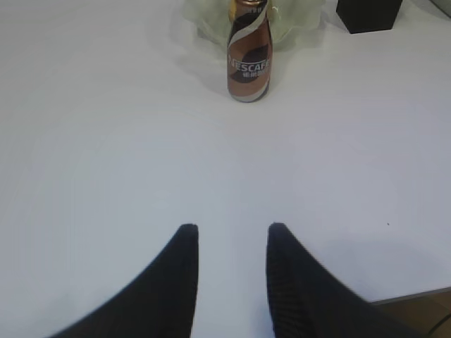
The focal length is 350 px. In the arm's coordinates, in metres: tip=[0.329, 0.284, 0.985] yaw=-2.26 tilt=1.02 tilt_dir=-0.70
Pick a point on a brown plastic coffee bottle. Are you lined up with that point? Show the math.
Brown plastic coffee bottle: pixel (248, 53)
Going straight down, the gripper lands: below the picture
Offset right in the picture ≈ 0.024 m
Offset up in the picture ≈ 0.300 m
Picture right, in the arm's axes = (cos(yaw), sin(yaw)) = (cos(-2.26), sin(-2.26)) = (-0.636, -0.772)
Picture up, in the arm's axes = (-sin(yaw), cos(yaw)) = (0.772, -0.636)
Move = offset right × picture right + offset up × picture up = 0.024 × (-0.636, -0.772) + 0.300 × (0.772, -0.636) = (0.216, -0.209) m
Goal = tip + move = (0.329, 0.284) + (0.216, -0.209) = (0.545, 0.075) m
Distance to move = √(0.216² + (-0.209)²) = 0.301 m
Lined up (within 0.02 m)? 0.301 ≥ 0.02, so no
